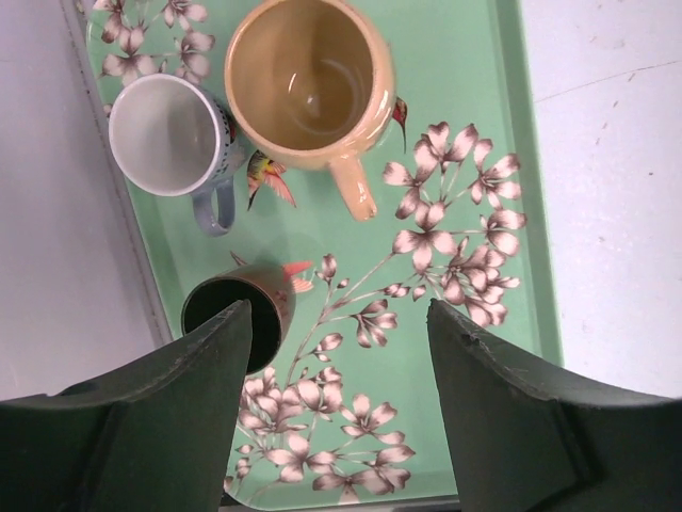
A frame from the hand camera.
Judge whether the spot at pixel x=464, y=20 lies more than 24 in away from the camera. no
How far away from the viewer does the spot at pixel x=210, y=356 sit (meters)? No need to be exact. ~0.10 m
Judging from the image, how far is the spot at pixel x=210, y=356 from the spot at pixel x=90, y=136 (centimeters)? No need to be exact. ~31 cm
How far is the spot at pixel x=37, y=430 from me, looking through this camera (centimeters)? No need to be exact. ~5 cm
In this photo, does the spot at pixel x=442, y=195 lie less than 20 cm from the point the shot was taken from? no
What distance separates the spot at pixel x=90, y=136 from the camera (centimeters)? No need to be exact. ~33 cm
